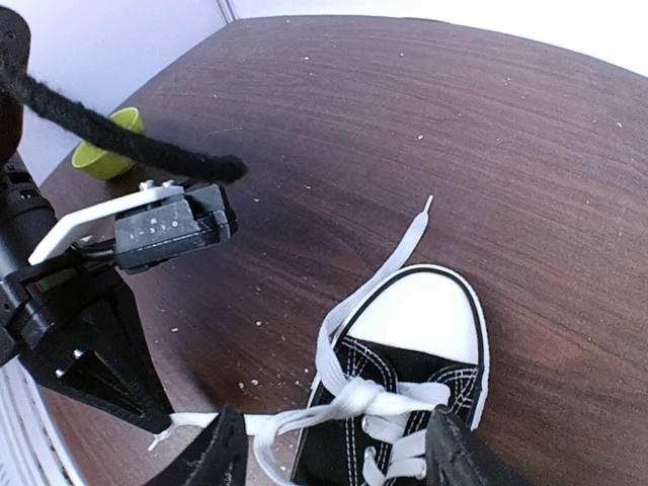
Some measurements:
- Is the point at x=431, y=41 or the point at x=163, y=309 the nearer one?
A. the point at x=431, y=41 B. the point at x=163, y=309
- B.
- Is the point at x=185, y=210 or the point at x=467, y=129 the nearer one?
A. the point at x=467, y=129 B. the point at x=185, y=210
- B.
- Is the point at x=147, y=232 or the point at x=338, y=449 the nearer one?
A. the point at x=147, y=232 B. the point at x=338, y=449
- A.
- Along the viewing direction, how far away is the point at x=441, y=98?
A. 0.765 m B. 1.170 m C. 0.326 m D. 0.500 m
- C.
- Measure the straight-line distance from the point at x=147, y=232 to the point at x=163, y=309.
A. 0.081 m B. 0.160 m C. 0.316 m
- B.
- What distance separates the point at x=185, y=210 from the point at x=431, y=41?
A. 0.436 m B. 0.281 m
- A.
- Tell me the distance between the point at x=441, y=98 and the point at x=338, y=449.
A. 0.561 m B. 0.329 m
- B.
